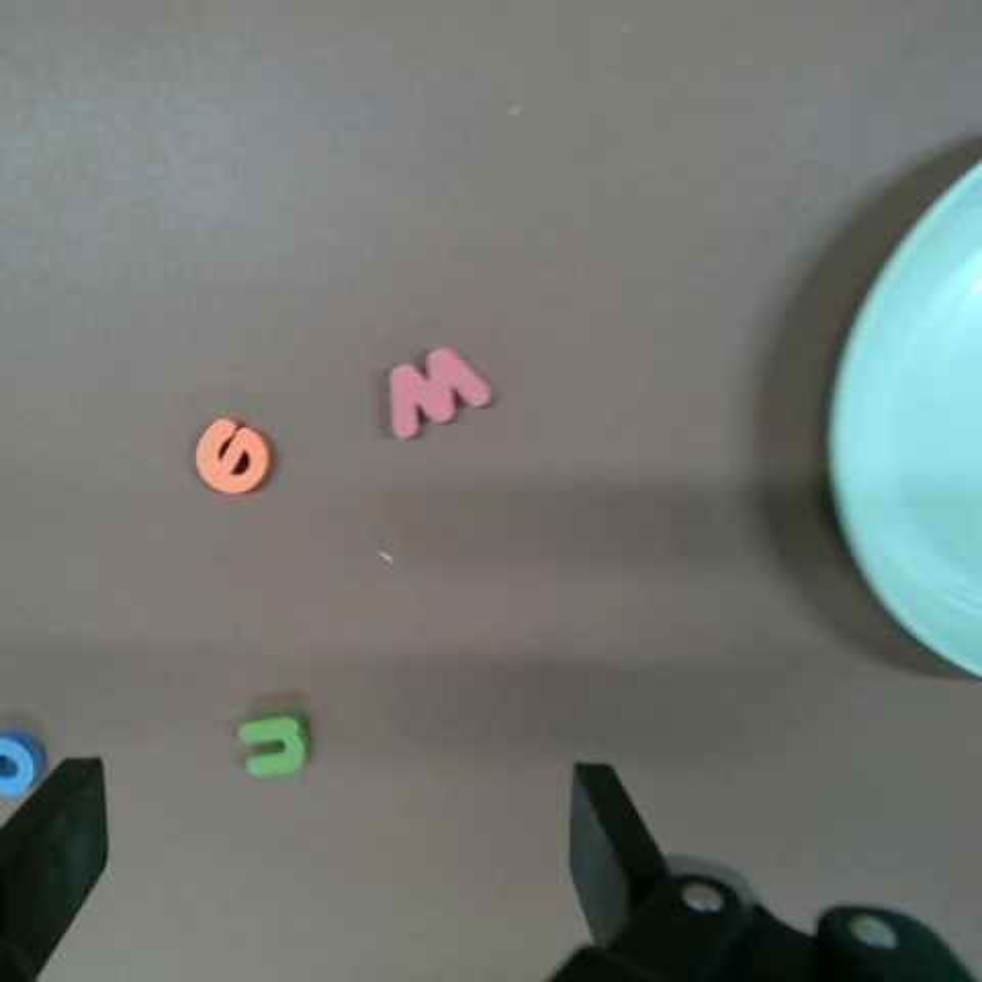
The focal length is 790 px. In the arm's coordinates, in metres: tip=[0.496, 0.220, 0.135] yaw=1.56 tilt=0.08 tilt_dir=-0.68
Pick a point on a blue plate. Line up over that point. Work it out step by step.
Blue plate: pixel (940, 393)
Spot straight below the gripper: (383, 587)
Offset right in the picture: about 0.194 m
Offset up in the picture: about 0.070 m
Picture right, in the arm's axes = (cos(yaw), sin(yaw)) = (cos(1.56), sin(1.56)) = (0.011, 1.000)
Picture up, in the arm's axes = (-sin(yaw), cos(yaw)) = (-1.000, 0.011)
Move = offset right * picture right + offset up * picture up = 0.194 * (0.011, 1.000) + 0.070 * (-1.000, 0.011) = (-0.068, 0.195) m
Goal = tip + move = (0.496, 0.220) + (-0.068, 0.195) = (0.428, 0.415) m
Length of the move = sqrt((-0.068)^2 + 0.195^2) = 0.207 m
Lined up to begin with (within 0.02 m)? 0.207 >= 0.02, so no
